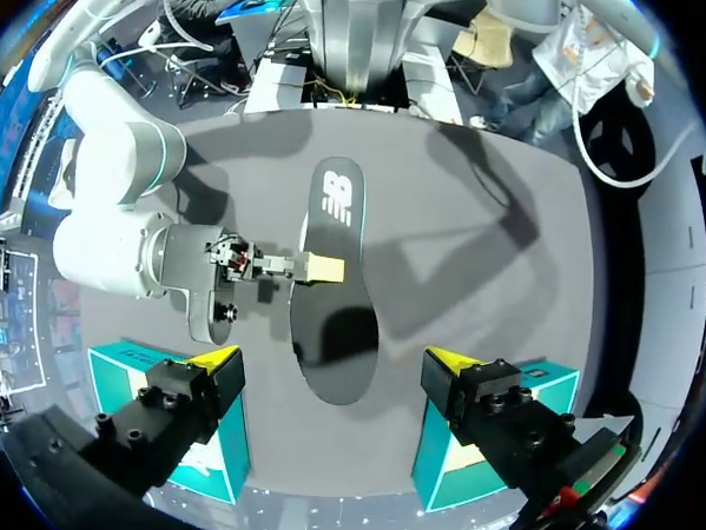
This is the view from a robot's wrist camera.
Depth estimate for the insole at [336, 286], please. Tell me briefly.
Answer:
Depth: 24.3 centimetres.
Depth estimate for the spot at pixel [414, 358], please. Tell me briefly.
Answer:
Depth: 48.1 centimetres.
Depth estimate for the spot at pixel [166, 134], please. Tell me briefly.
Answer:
Depth: 22.8 centimetres.
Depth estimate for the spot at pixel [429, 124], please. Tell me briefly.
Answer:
Depth: 53.2 centimetres.
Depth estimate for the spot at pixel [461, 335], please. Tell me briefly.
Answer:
Depth: 49.2 centimetres.
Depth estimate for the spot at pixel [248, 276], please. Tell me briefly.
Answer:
Depth: 20.9 centimetres.
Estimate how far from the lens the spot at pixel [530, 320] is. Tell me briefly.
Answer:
Maybe 50.7 centimetres.
